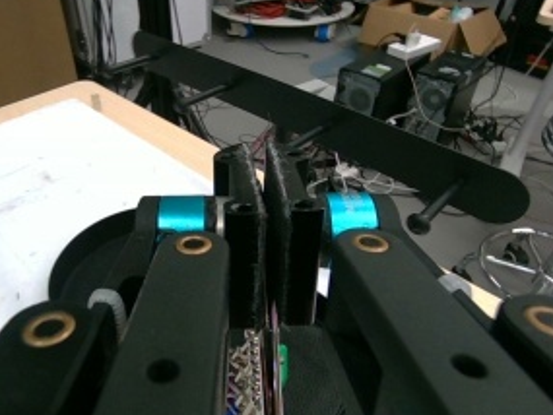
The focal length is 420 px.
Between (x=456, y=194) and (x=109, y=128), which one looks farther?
(x=109, y=128)

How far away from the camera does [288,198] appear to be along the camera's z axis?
0.290ft

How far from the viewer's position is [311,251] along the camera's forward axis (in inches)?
3.46

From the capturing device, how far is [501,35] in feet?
7.740

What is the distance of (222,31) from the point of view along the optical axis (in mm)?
2798

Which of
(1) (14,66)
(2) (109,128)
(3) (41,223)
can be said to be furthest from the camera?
(1) (14,66)

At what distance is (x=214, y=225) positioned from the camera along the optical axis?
0.289ft

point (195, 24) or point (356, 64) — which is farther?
point (195, 24)

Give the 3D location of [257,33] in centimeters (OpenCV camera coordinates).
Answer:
(-13.5, -115.4, 278.9)

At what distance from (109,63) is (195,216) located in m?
1.273

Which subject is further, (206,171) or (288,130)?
(206,171)

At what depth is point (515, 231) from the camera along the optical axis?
4.207 ft

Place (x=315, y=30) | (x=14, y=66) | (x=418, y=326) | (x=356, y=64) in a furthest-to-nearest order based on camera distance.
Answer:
(x=315, y=30), (x=14, y=66), (x=356, y=64), (x=418, y=326)

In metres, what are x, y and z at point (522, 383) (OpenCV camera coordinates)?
(0.028, 0.020, 0.052)

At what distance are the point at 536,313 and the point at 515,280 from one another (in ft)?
4.378

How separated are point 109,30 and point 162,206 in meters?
1.260

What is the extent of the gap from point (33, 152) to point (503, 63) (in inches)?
101.69

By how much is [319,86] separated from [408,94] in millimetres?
410

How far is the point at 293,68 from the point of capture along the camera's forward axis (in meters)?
2.367

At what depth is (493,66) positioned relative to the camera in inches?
97.90

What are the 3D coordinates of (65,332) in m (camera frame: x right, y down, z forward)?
(-0.029, 0.017, 0.055)

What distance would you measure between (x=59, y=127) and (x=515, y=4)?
267.9 centimetres

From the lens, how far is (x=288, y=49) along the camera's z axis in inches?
102.36
